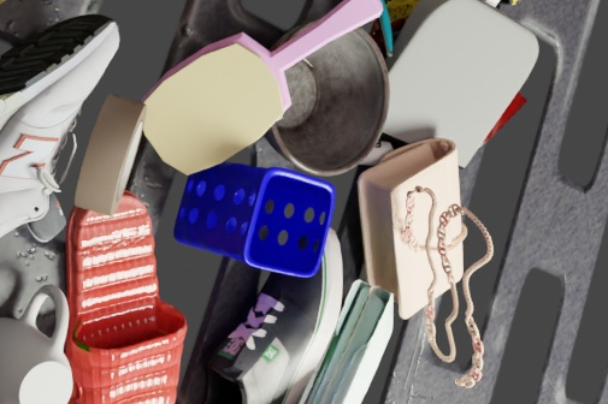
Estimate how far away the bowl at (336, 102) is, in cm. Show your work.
Opposite edges: (341, 36), (340, 175)
True size ≈ 13.0 cm
Size in the image = sqrt((341 - 340)^2 + (175 - 36)^2) = 139 px
Focal length ≈ 1100 px
Distance = focal length * true size / size in the image = 1100 * 13.0 / 139 = 102.9 cm
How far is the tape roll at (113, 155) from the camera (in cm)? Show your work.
Opposite edges: (127, 98), (91, 212)
True size ≈ 9.5 cm
Size in the image = sqrt((127 - 91)^2 + (212 - 98)^2) = 120 px
Distance = focal length * true size / size in the image = 1100 * 9.5 / 120 = 87.1 cm
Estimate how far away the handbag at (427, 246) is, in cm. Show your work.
Opposite edges: (387, 154), (479, 382)
True size ≈ 24.0 cm
Size in the image = sqrt((479 - 387)^2 + (382 - 154)^2) = 246 px
Distance = focal length * true size / size in the image = 1100 * 24.0 / 246 = 107.3 cm
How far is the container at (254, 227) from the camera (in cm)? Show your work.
Opposite edges: (182, 194), (328, 235)
True size ≈ 13.3 cm
Size in the image = sqrt((328 - 182)^2 + (235 - 194)^2) = 152 px
Distance = focal length * true size / size in the image = 1100 * 13.3 / 152 = 96.2 cm
